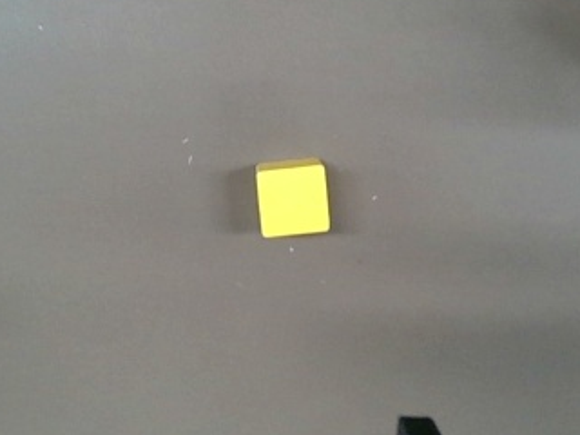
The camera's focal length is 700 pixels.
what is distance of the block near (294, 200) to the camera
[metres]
approximately 0.507 m
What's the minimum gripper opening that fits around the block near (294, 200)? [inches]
approximately 2.0 in
